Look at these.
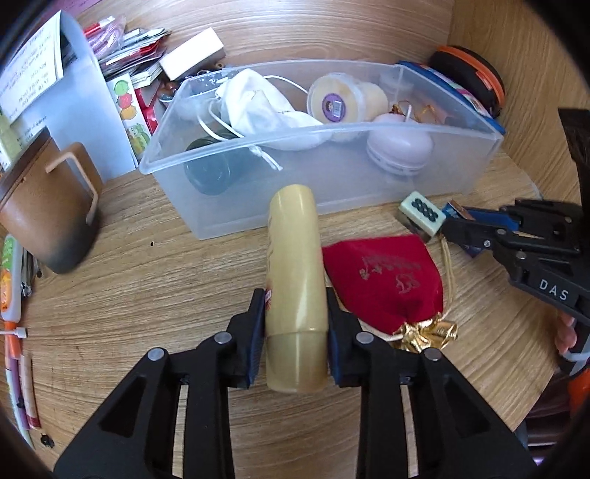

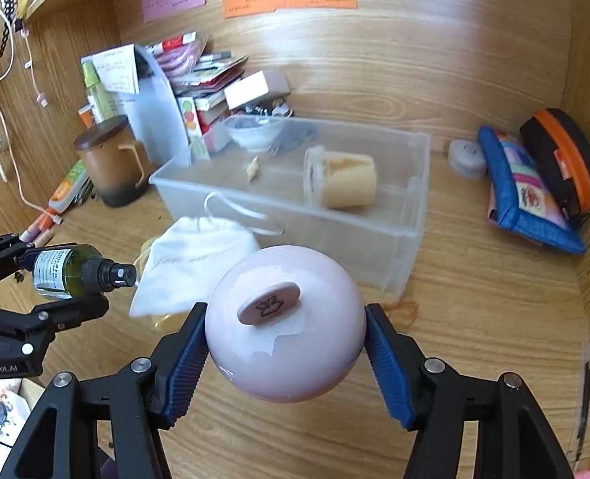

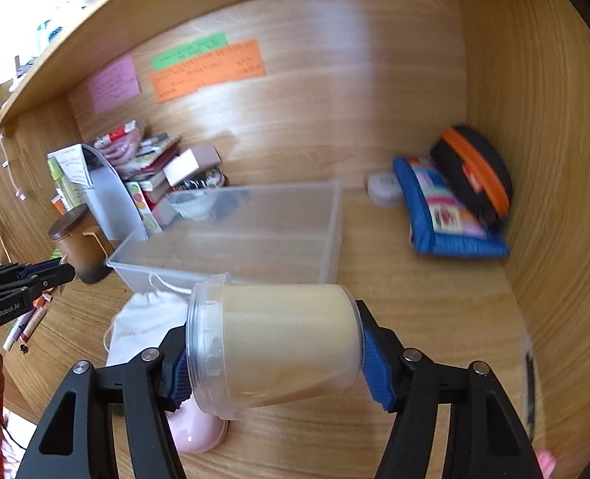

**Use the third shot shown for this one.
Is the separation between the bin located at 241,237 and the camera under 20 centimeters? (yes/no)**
no

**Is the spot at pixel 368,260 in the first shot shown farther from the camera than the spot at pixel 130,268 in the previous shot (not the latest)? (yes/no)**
no

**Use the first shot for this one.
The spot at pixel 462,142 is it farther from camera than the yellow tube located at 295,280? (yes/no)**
yes

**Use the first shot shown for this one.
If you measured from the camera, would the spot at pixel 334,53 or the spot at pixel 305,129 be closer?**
spot at pixel 305,129

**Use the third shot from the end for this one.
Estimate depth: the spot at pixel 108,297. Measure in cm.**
12.5

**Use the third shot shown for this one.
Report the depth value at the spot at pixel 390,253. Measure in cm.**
29.8

